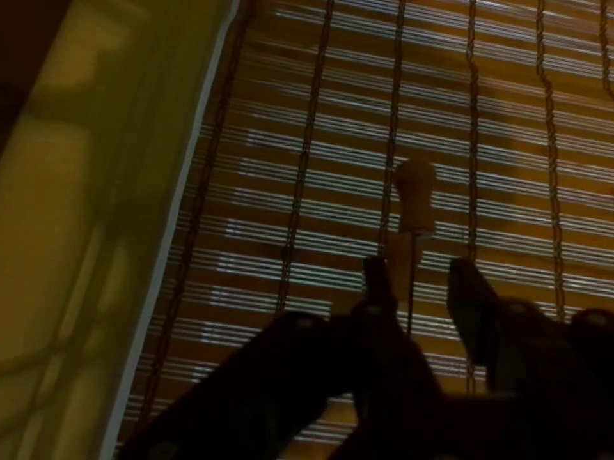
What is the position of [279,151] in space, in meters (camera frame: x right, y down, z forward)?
(-0.015, -0.045, 0.268)

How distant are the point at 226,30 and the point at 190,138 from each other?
87mm

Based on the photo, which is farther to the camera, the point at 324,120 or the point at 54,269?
the point at 324,120

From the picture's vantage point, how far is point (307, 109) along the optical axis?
28.1 cm

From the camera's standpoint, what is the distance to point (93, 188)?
0.205m

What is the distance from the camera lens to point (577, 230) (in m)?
0.266

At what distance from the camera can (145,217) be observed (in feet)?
0.734

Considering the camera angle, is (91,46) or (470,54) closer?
(91,46)

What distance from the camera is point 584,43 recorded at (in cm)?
32.7

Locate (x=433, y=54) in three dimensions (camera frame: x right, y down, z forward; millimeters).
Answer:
(84, -117, 309)

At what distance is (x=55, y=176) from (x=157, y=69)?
0.072 meters

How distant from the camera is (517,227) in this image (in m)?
0.263

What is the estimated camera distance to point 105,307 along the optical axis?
0.206 metres

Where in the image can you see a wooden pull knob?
(416, 195)

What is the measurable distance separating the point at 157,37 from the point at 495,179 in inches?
7.88

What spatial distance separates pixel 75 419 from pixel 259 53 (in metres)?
0.221

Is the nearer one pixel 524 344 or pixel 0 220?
pixel 524 344

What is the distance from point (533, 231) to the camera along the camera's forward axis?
263 millimetres
